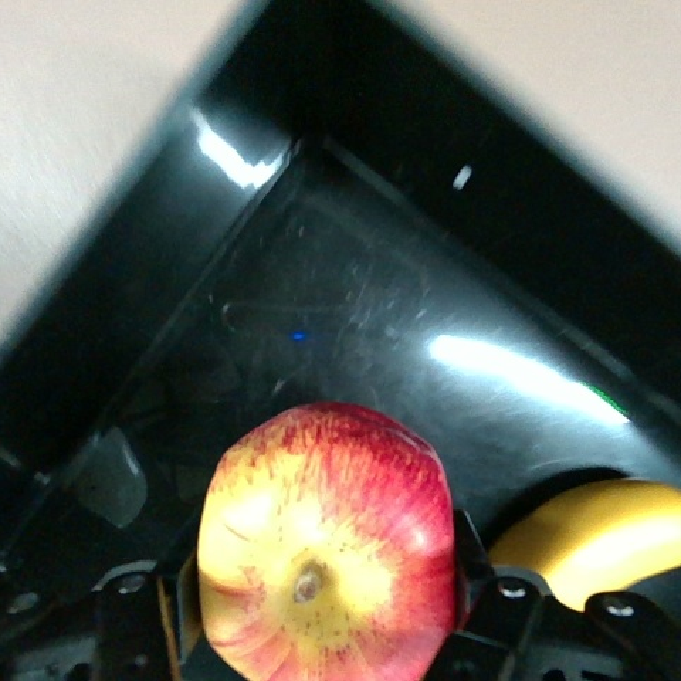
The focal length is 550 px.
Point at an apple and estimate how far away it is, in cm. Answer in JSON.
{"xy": [328, 578], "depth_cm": 12.8}
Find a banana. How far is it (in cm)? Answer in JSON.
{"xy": [606, 535], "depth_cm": 21.2}
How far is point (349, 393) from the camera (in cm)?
23.2
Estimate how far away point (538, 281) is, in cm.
22.1
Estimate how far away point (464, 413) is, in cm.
23.8
